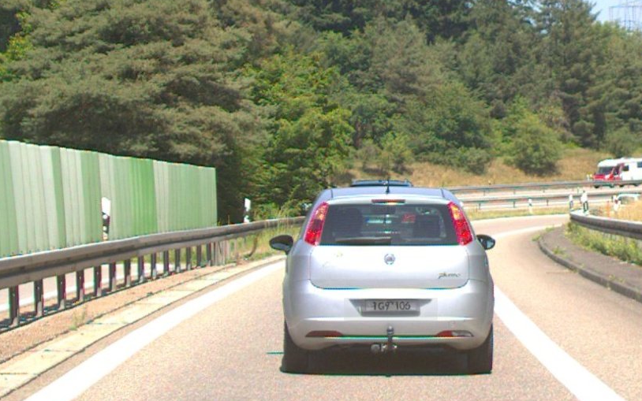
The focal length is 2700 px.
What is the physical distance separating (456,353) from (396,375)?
0.67 meters

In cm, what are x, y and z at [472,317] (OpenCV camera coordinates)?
(112, 86, 1993)

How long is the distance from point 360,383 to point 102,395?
2.18 meters

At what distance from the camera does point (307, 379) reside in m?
20.5

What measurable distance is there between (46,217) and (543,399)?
36.0 feet

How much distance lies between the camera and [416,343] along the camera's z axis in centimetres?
1987

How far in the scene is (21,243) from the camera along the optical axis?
26858 millimetres

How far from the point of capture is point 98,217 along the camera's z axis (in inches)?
1305

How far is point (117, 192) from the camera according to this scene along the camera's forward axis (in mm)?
35223

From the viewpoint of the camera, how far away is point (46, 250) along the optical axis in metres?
28.4

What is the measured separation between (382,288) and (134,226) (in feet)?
54.5

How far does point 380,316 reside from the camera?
19694mm

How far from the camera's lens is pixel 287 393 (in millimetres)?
19261

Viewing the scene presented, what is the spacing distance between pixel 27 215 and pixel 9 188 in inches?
44.6

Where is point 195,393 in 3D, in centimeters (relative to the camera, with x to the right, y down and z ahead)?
(-89, 136, 1915)

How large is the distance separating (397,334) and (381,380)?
78 cm

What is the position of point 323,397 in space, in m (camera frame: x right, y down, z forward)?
(0.02, 1.38, 19.05)

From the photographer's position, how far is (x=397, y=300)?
1986cm
